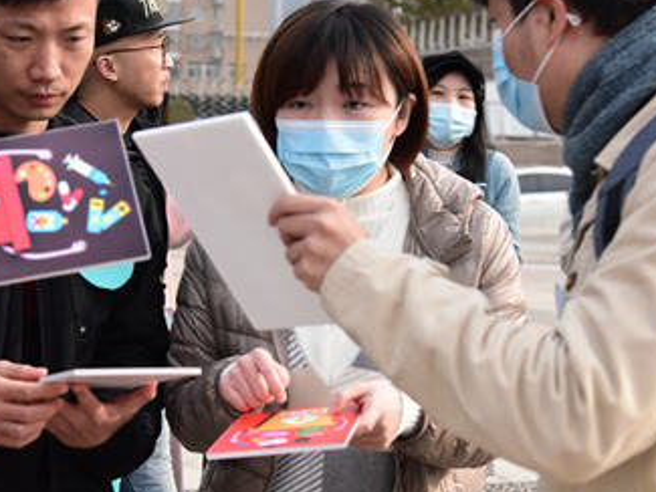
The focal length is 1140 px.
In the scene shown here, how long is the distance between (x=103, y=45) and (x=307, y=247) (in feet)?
9.04

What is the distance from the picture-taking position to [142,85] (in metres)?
4.37

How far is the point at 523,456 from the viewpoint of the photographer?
1608 mm

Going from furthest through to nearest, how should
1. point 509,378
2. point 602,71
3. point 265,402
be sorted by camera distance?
point 265,402 → point 602,71 → point 509,378

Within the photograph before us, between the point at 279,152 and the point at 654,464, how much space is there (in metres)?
1.23

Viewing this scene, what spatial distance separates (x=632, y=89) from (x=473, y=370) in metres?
0.55

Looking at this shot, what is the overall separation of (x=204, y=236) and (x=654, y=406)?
2.64ft

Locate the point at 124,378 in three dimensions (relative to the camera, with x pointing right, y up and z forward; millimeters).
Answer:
(-353, -230, 1955)

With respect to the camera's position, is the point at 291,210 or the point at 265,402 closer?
the point at 291,210

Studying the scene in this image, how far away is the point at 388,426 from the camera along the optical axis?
2.25m

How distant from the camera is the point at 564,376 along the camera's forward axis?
1579 mm

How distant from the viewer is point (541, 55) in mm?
1990

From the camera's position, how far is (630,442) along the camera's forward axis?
62.6 inches

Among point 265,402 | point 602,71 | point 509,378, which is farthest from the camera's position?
point 265,402

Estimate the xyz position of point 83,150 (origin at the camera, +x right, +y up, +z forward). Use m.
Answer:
(-0.43, 0.17, 1.98)

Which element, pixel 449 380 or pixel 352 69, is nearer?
pixel 449 380

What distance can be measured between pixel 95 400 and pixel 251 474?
0.44 meters

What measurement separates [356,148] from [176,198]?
0.74 meters

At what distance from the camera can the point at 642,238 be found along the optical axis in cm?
158

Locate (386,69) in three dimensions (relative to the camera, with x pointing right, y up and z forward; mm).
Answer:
(133, 403, 2610)

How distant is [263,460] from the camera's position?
2461 millimetres

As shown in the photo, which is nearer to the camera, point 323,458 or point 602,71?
point 602,71

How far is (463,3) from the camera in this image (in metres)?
40.0
